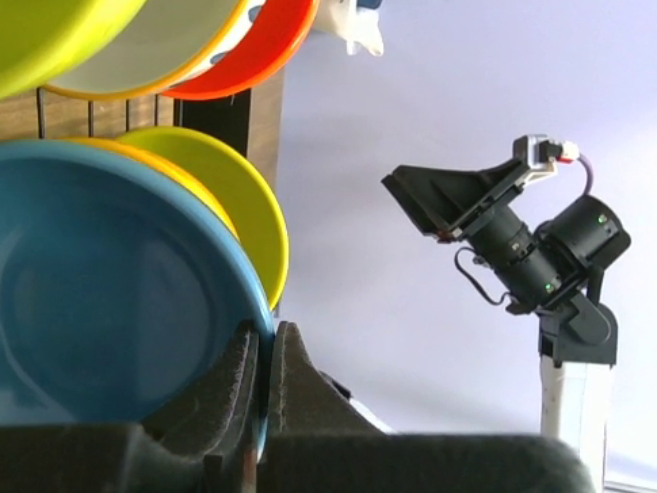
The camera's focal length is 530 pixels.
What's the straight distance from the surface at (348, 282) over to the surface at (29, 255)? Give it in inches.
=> about 29 inches
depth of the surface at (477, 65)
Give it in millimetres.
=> about 761 millimetres
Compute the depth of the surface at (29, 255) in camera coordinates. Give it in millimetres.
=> about 154 millimetres
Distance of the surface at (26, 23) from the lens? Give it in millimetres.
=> about 100 millimetres
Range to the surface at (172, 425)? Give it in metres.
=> about 0.07 metres
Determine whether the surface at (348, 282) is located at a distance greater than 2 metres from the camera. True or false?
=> false
